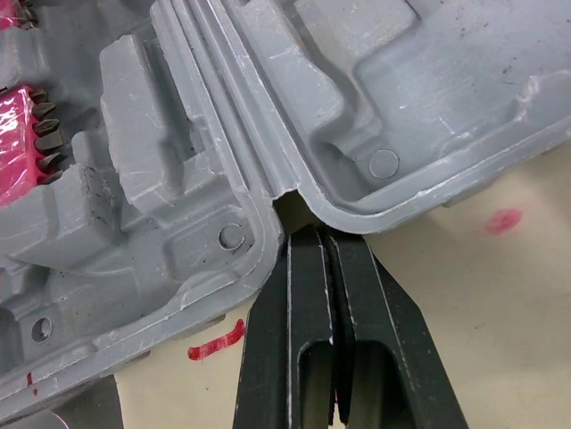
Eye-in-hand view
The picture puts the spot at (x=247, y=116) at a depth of 95 mm.
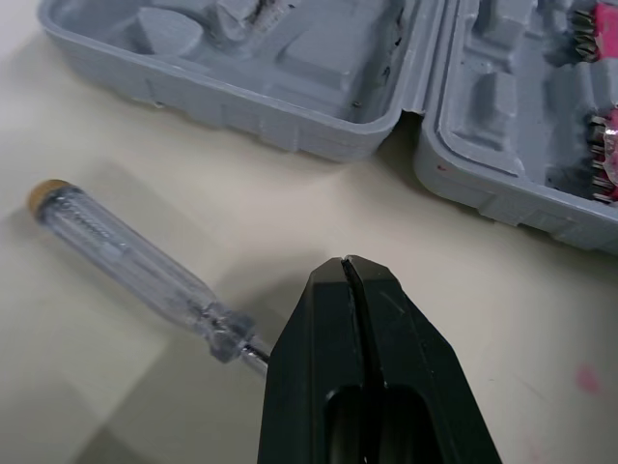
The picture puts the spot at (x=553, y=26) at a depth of 163 mm.
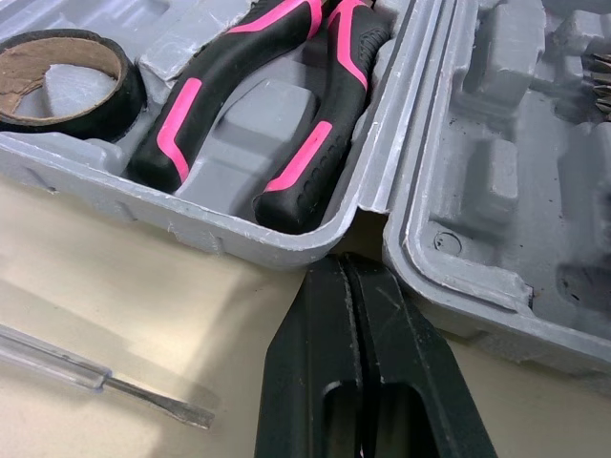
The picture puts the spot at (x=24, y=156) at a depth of 91 mm.
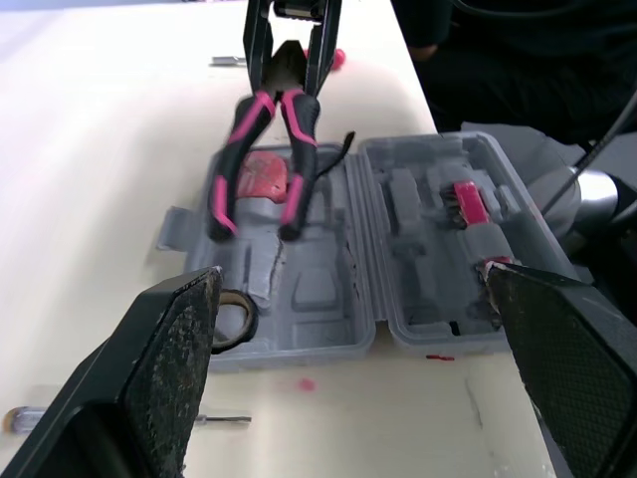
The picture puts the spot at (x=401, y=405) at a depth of 212 mm.
